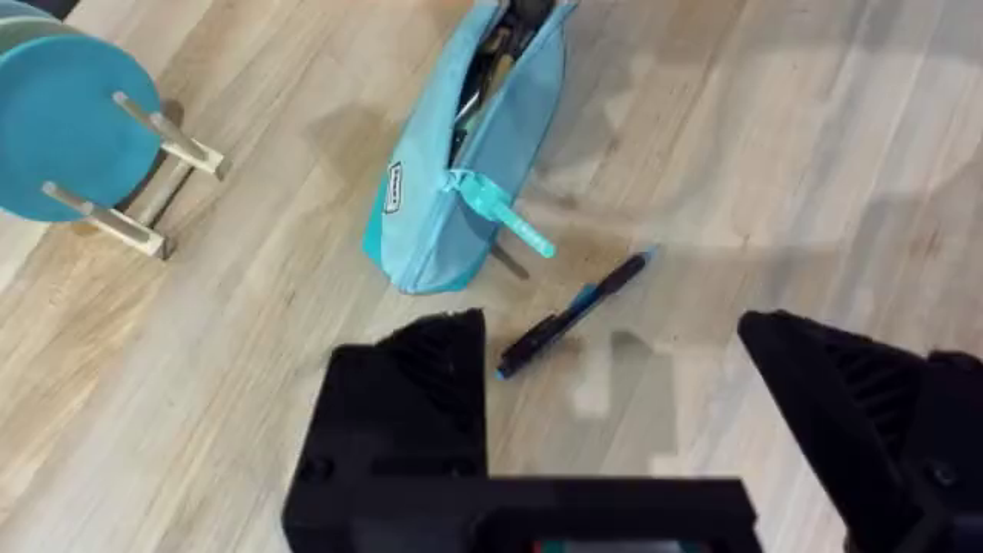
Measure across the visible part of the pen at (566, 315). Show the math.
True span ~ 13.2 cm
Edges: (498, 371), (645, 252)
Apparent span = sqrt((645 - 498)**2 + (371 - 252)**2) = 189 px
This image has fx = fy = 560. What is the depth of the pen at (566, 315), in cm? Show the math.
Depth = focal length * true span / apparent span = 560 * 13.2 / 189 = 39.1 cm
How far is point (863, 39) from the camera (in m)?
0.45
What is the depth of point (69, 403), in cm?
36.4
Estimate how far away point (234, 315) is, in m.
0.38
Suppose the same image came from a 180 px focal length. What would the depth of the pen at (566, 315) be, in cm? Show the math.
Depth = focal length * true span / apparent span = 180 * 13.2 / 189 = 12.6 cm
